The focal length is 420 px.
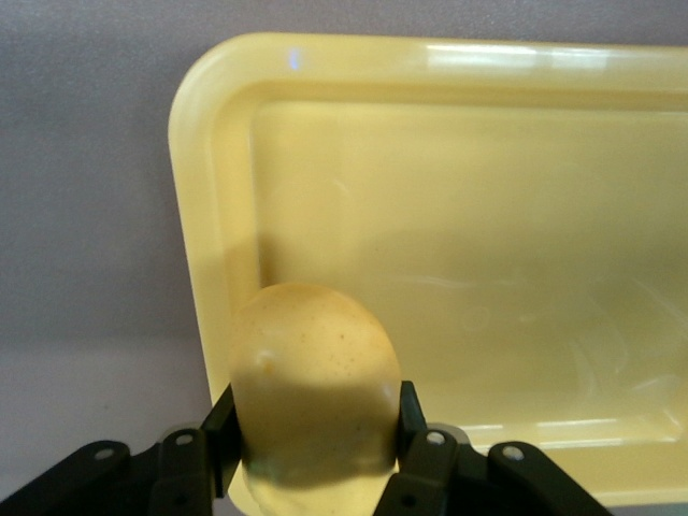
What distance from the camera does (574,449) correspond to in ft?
0.880

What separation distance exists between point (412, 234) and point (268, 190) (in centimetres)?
7.0

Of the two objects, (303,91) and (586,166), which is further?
(586,166)

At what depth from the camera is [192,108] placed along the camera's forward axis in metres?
0.155

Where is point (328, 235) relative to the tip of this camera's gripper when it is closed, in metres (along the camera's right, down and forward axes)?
(0.001, -0.075, 0.034)

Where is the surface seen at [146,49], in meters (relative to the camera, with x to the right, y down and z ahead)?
(-0.078, -0.082, 0.160)

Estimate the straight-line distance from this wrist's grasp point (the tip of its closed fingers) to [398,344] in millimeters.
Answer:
80

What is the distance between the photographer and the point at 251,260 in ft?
0.656

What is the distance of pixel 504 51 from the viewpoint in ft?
0.508

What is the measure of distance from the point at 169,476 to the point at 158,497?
10mm

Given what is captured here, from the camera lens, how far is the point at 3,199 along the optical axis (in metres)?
0.179

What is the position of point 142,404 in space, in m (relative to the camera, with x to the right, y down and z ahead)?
(-0.118, 0.082, 0.239)

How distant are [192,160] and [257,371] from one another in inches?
3.57

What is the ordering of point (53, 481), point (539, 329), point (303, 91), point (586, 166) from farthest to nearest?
point (539, 329), point (586, 166), point (303, 91), point (53, 481)

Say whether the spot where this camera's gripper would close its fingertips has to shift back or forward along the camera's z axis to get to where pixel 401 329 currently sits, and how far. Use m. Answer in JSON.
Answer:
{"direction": "forward", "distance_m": 0.063}

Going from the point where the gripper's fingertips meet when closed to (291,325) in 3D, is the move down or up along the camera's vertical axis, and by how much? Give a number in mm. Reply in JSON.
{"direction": "up", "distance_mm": 44}

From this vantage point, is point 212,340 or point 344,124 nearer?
point 344,124

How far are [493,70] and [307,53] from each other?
71 millimetres

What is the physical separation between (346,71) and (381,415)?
120 millimetres

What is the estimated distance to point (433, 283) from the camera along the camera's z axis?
21.4cm

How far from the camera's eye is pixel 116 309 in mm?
209

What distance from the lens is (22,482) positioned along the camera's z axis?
0.267 m

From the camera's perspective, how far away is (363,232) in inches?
7.83

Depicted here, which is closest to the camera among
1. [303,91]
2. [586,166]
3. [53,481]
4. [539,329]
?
[53,481]

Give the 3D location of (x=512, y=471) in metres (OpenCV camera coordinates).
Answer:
(0.040, 0.050, 0.100)

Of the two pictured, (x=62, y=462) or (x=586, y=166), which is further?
(x=586, y=166)

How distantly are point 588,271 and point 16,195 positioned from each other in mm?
275
